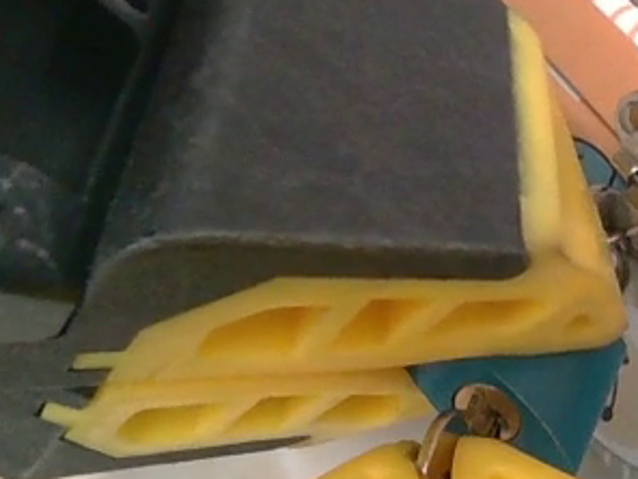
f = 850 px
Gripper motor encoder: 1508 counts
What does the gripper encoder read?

1508 counts

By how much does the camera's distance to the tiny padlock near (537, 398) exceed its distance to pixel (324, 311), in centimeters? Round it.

About 2 cm.

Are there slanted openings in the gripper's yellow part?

Yes, the yellow part has several slanted openings along its side.

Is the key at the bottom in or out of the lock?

In the lock

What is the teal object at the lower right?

It is a padlock.

